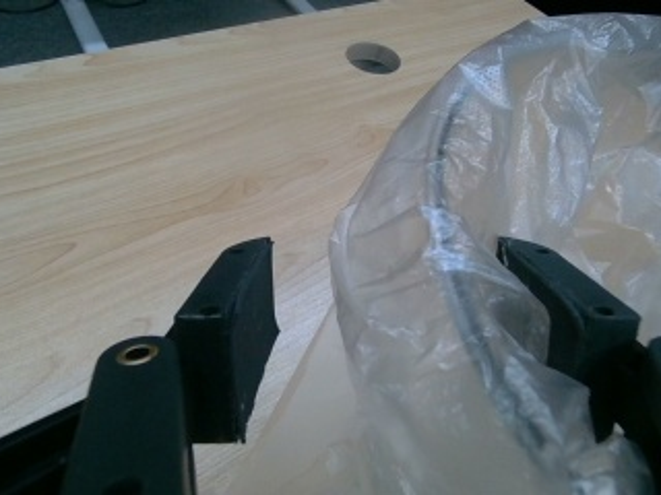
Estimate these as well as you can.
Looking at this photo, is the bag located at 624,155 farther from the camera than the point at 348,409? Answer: No
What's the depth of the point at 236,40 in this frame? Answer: I'd estimate 38.6 centimeters.
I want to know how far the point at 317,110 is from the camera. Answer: Maybe 34.3 centimeters.
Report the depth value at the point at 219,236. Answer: 26.3 centimeters from the camera.
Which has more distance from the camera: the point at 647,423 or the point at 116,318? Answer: The more distant is the point at 116,318.
